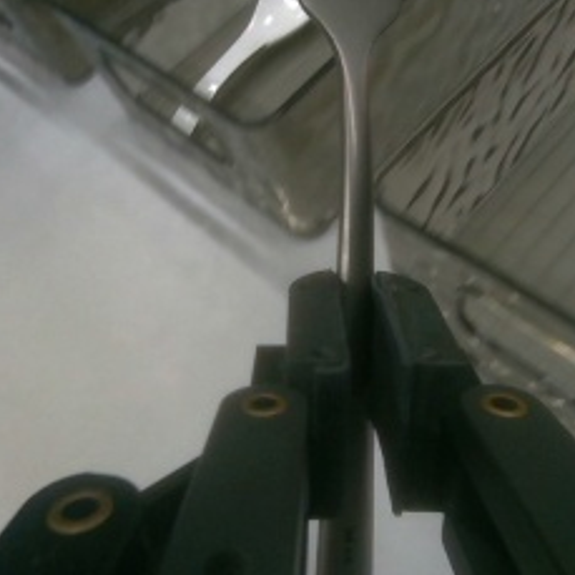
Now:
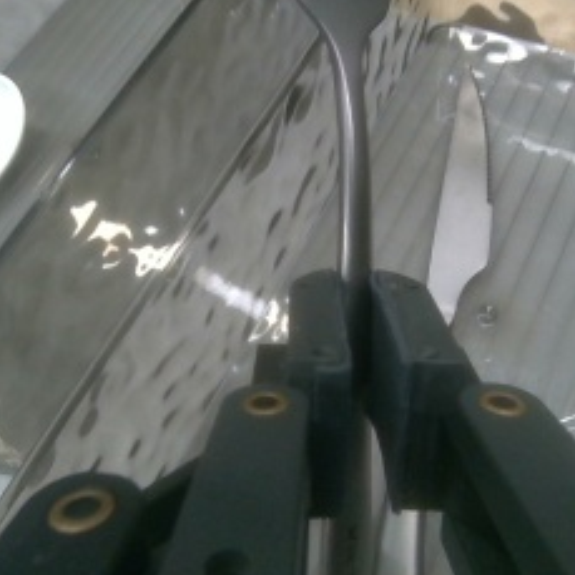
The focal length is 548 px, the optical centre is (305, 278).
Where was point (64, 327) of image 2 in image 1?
[381, 108]
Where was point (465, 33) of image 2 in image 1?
out of view
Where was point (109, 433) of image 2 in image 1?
[443, 156]
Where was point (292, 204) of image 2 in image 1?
out of view
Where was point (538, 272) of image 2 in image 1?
out of view
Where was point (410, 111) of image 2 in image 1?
out of view
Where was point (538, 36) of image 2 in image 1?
out of view
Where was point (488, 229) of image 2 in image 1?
out of view
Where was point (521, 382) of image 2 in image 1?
out of view
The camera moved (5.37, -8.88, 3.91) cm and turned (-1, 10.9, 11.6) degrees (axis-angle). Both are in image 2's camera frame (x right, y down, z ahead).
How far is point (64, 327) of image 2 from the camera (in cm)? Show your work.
Match in image 1: (381, 108)
Lens distortion: small
Without the rotation = (381, 108) rotated by (1, -10.9, -11.6) degrees = (240, 97)
Shift in y = 97 - 327 = -230 px
Pixels from centre = 97 - 278 = -181 px
Depth = (focal length · move down - pixels from centre · move ahead) / shift = (548 · (-8.88) - (-181) · 3.91) / (-230) = (-4866.24 - (-707.71)) / (-230) = -4158.53 / (-230) = 18.1 cm
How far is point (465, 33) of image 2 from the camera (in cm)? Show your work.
Match in image 1: out of view, so can't triangulate
Depth ≈ 25.0 cm
